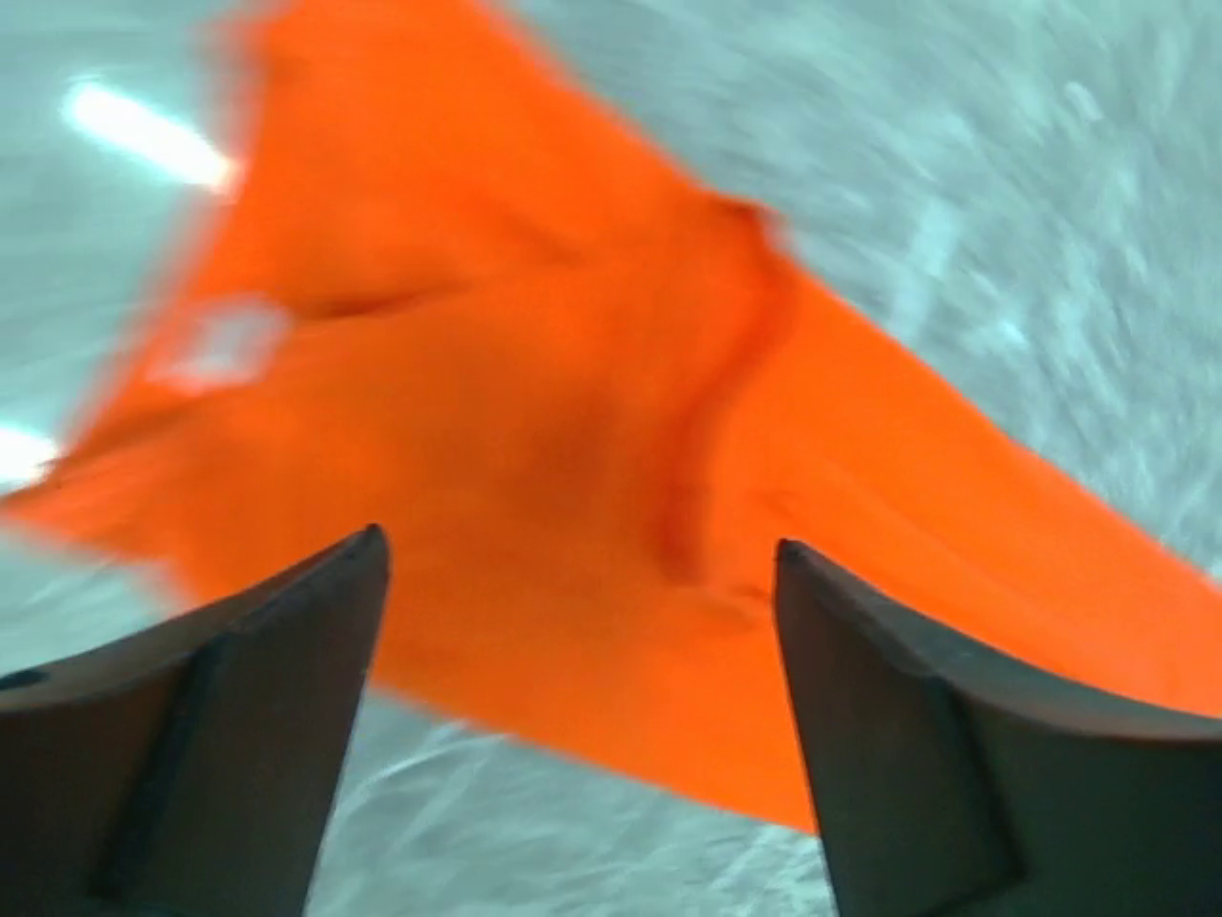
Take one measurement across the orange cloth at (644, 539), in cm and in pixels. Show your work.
Real span ≈ 22.4 cm
Edges: (549, 746), (778, 248)
Apparent span = √((778 − 549)² + (746 − 248)²) = 548 px
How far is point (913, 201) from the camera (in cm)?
32.2
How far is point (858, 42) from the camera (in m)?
0.296
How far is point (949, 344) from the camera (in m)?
0.347
